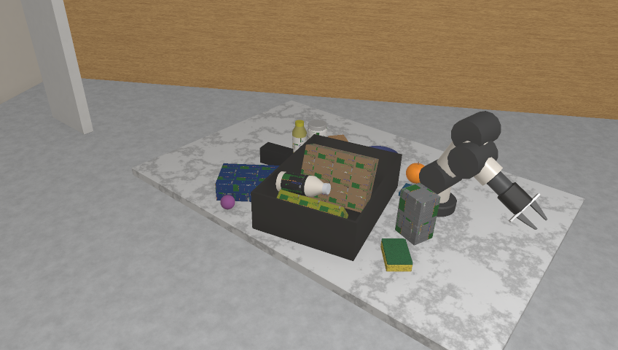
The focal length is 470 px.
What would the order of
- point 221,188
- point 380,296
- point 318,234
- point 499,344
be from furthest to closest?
1. point 221,188
2. point 318,234
3. point 380,296
4. point 499,344

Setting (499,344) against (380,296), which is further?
(380,296)

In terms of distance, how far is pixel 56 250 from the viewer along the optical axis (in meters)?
2.514

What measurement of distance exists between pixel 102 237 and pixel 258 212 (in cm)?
171.2

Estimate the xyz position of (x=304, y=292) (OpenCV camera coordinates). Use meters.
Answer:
(-0.020, 0.573, 2.296)

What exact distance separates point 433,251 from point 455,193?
31.5cm

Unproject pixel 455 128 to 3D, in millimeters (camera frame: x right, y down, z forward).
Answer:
(381, -120, 1217)

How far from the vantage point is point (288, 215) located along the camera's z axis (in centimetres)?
122.0

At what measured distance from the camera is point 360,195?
1332 mm

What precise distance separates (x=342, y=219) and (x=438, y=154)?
708 mm

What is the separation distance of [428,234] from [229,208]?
0.567m

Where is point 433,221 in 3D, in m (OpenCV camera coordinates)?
(0.332, 0.124, 1.251)

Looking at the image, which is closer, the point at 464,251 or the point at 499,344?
the point at 499,344

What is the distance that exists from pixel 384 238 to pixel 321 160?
298 mm

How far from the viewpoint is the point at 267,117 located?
1.958m

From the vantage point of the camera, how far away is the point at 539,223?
4.454ft

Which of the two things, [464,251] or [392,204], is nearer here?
[464,251]

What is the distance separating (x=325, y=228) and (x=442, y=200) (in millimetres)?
398

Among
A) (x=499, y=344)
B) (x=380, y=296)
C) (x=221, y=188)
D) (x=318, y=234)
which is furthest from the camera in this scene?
(x=221, y=188)

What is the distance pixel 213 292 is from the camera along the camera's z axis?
2277mm

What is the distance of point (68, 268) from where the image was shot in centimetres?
239.6

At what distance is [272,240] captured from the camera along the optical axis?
1.261 m

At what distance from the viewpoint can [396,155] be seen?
145.0 centimetres
